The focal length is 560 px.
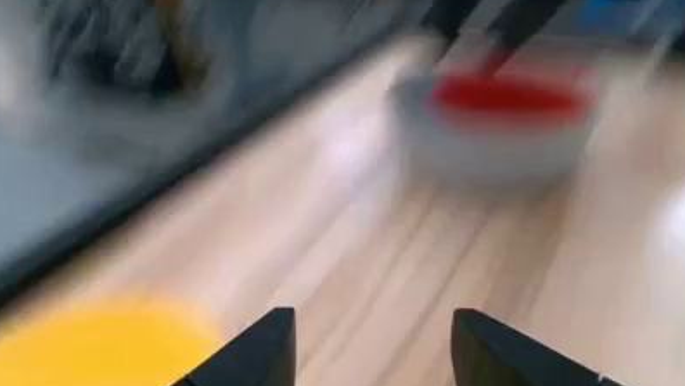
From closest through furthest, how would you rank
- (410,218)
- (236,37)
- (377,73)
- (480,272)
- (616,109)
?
(480,272)
(410,218)
(616,109)
(377,73)
(236,37)

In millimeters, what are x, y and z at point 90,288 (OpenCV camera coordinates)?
(-157, 59, 340)

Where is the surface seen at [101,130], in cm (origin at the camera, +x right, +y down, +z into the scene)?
(-134.4, -34.3, 310.5)

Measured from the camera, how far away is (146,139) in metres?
2.992

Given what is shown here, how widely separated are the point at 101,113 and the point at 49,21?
686 mm

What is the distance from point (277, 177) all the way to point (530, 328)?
239 mm

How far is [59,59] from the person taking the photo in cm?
356.6

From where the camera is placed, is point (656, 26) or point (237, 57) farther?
point (237, 57)

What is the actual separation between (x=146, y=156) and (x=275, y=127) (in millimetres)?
2432

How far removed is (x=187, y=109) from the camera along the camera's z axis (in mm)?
3354

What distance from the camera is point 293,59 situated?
376.4cm

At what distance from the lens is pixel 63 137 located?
9.989 feet

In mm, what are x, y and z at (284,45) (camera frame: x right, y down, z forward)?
(-413, -1025, 4023)

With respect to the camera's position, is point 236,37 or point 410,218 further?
point 236,37

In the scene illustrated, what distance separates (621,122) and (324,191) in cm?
30.2

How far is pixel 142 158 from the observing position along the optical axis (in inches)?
110.24

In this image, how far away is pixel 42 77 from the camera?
370.6 centimetres

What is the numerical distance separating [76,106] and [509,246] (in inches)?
141.99

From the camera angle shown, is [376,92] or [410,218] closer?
[410,218]

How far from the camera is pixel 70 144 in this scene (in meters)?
2.973

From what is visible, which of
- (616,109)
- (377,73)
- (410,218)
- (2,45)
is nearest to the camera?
(410,218)

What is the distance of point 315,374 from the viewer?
0.902 feet

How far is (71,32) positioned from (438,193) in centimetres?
356.6
